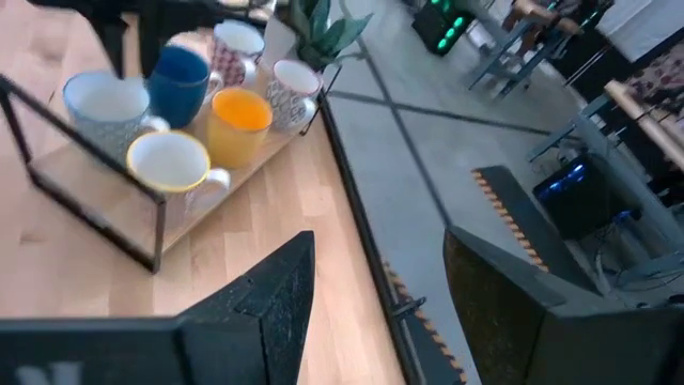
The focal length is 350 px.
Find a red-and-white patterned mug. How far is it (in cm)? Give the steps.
Position in the image: (238, 43)
Edge pixels: (209, 49), (256, 58)
Size in the image = √((256 - 209)² + (58 - 49)²) = 48 px
Real size ≈ 7.7 cm
Distance = focal length · real size / size in the image = 350 · 7.7 / 48 = 56.1 cm
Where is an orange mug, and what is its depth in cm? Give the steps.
Position in the image: (241, 117)
Edge pixels: (230, 167), (246, 89)
Size in the image = √((246 - 230)² + (167 - 89)²) = 80 px
Real size ≈ 11.7 cm
Distance = focal length · real size / size in the image = 350 · 11.7 / 80 = 51.2 cm
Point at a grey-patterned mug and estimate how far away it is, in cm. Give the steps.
Position in the image: (295, 85)
Edge pixels: (283, 128), (301, 62)
Size in the image = √((301 - 283)² + (128 - 62)²) = 68 px
Real size ≈ 11.6 cm
Distance = focal length · real size / size in the image = 350 · 11.6 / 68 = 59.7 cm
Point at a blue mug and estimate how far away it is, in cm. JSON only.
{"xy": [182, 76], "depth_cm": 50.8}
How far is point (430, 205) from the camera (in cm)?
198.7
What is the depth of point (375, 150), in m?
2.06
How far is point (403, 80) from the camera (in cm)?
268.5
